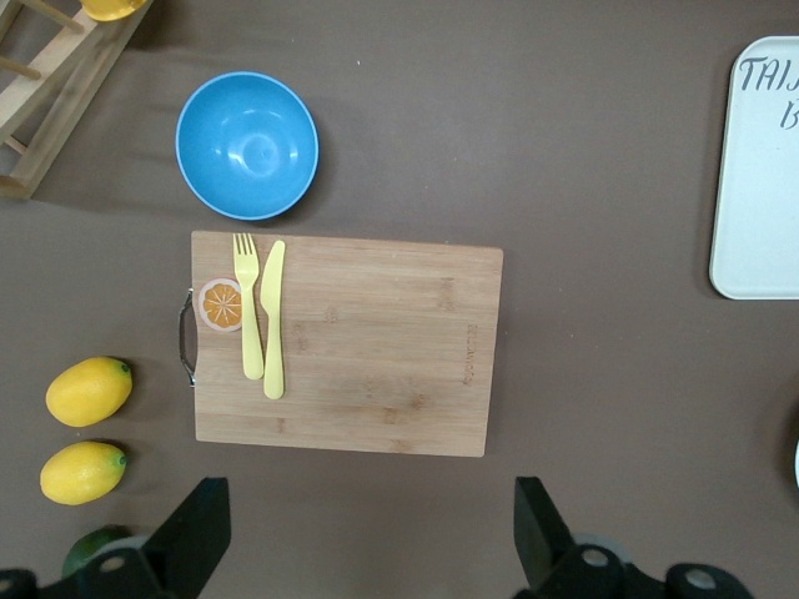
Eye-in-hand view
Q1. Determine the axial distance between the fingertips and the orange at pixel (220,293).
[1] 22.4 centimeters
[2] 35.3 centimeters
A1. [2] 35.3 centimeters

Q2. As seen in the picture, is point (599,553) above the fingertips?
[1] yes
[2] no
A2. [2] no

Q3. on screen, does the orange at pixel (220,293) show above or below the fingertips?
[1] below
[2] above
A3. [2] above

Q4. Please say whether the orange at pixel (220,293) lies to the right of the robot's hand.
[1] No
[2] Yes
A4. [1] No

